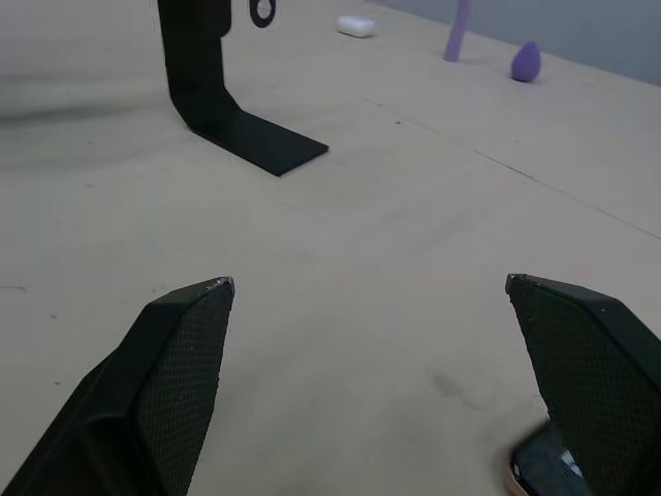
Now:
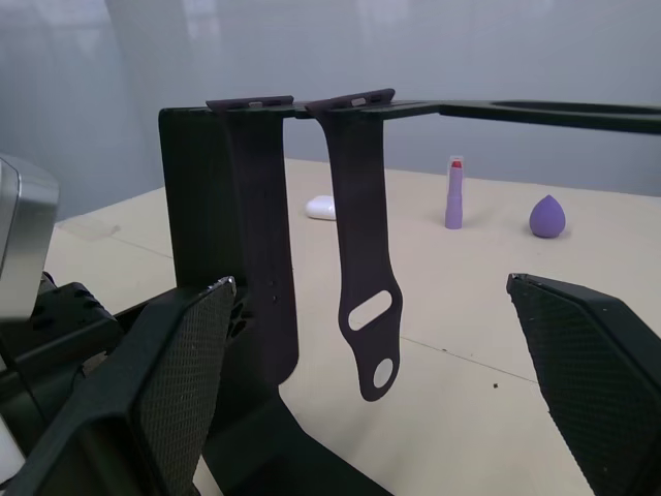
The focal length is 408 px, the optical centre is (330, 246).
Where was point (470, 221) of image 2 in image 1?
[465, 60]
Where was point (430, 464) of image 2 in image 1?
[330, 133]
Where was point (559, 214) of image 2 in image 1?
[536, 60]
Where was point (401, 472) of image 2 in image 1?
[310, 131]
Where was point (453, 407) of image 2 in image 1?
[364, 122]
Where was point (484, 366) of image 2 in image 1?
[401, 114]
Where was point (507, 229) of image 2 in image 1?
[493, 71]
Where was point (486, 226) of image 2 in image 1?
[478, 67]
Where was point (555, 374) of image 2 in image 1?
on the gripper
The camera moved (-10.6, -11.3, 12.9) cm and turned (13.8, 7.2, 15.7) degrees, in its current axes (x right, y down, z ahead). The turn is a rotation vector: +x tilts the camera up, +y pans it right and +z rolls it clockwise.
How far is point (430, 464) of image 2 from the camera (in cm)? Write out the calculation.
Match in image 1: (330, 133)
Lens distortion: small
With the camera's turn undone = (330, 133) rotated by (-13.8, -7.2, -15.7) degrees = (263, 243)
Parallax in y = 243 - 464 = -221 px
Pixels from centre = 243 - 246 = -3 px
Depth = (focal length * move down - pixels from centre * move ahead) / parallax = (408 * (-11.3) - (-3) * 12.9) / (-221) = (-4610.4 - (-38.7)) / (-221) = -4571.7 / (-221) = 20.7 cm
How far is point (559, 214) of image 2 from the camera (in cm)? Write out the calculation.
Match in image 1: (536, 60)
Lens distortion: small
With the camera's turn undone = (536, 60) rotated by (-13.8, -7.2, -15.7) degrees = (424, 138)
Parallax in x = 424 - 559 = -135 px
Pixels from centre = 424 - 330 = 94 px
Depth = (focal length * move right - pixels from centre * move ahead) / parallax = (408 * (-10.6) - 94 * 12.9) / (-135) = (-4324.8 - 1212.6) / (-135) = -5537.4 / (-135) = 41.0 cm
